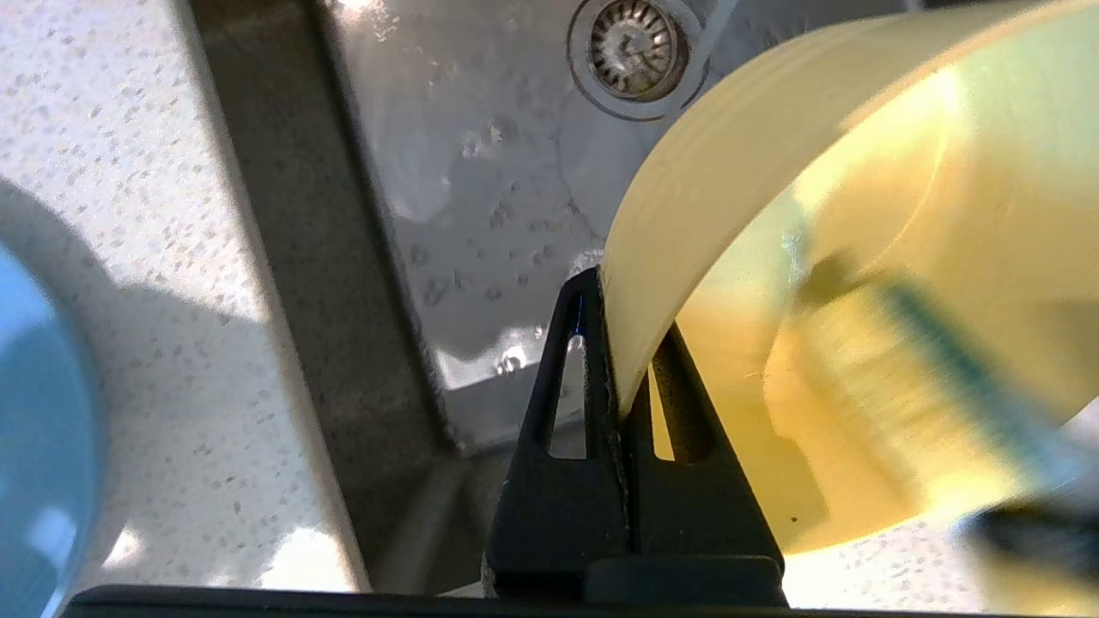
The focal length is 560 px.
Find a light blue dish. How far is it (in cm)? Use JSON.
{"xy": [51, 408], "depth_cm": 17.8}
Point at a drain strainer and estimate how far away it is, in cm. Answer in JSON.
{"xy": [639, 45], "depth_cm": 42.9}
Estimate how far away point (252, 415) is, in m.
0.201
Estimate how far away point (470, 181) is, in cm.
41.0
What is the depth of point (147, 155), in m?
0.204
